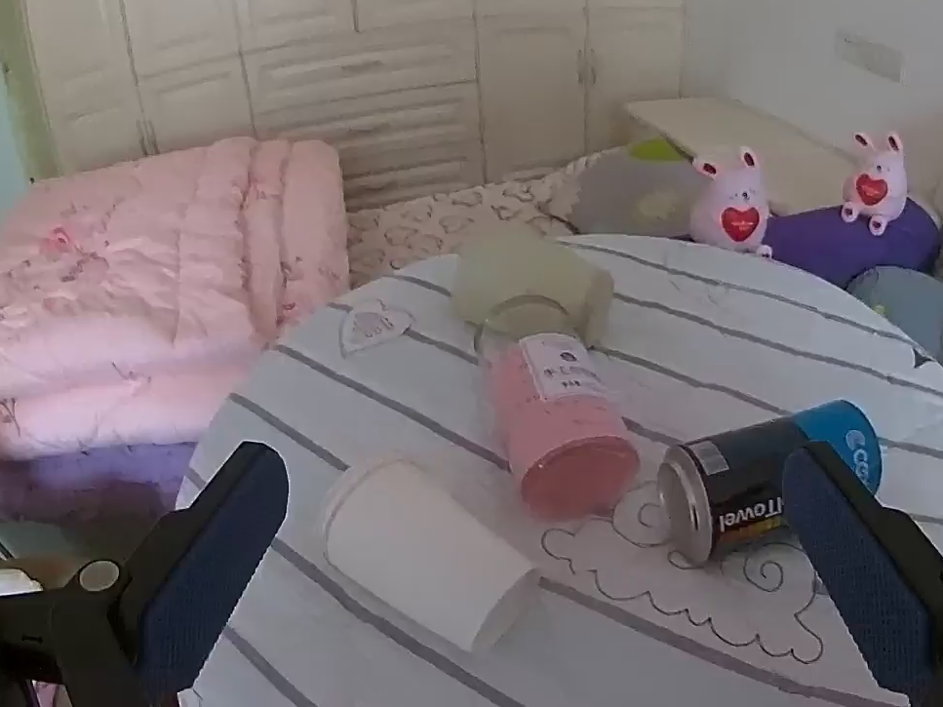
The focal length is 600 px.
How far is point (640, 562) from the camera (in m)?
0.282
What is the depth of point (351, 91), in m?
1.863
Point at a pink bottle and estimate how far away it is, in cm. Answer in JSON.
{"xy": [573, 460], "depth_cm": 28.8}
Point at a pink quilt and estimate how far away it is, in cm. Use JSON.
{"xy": [124, 297], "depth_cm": 79.1}
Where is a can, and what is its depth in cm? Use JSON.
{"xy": [720, 487], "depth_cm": 25.5}
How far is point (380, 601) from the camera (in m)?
0.262
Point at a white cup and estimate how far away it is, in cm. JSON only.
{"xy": [395, 531], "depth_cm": 24.5}
